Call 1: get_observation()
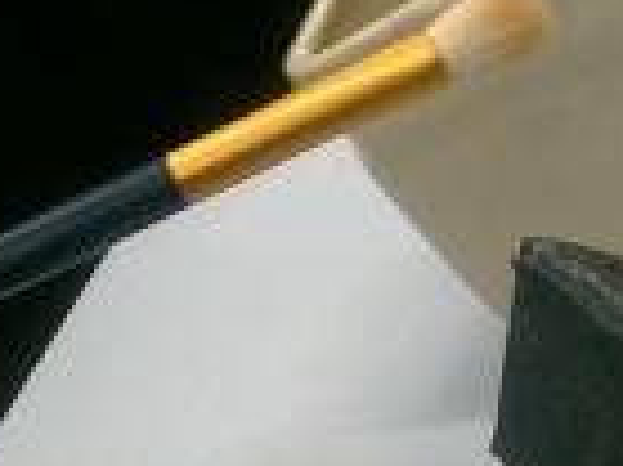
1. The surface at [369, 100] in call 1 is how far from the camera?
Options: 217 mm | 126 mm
126 mm
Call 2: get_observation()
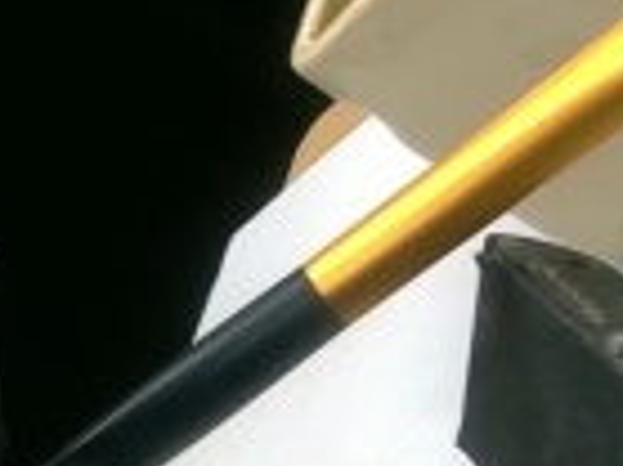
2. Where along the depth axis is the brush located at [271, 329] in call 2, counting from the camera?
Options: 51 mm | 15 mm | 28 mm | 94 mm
94 mm
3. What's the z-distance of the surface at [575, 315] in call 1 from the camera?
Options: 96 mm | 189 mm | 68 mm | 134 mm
96 mm
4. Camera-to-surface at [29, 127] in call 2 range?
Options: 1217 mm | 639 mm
1217 mm
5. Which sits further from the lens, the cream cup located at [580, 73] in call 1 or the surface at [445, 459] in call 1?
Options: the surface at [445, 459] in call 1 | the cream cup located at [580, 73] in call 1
the surface at [445, 459] in call 1
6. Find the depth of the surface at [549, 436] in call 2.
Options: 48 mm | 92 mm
92 mm
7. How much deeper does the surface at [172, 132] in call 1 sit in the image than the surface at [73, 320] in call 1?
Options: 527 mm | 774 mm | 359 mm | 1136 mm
774 mm
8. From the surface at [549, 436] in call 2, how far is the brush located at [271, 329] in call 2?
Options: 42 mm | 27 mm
27 mm
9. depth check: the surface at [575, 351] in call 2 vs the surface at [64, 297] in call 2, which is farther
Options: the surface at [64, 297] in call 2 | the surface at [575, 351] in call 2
the surface at [64, 297] in call 2
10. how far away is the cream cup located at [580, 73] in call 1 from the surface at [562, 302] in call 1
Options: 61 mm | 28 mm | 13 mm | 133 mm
133 mm
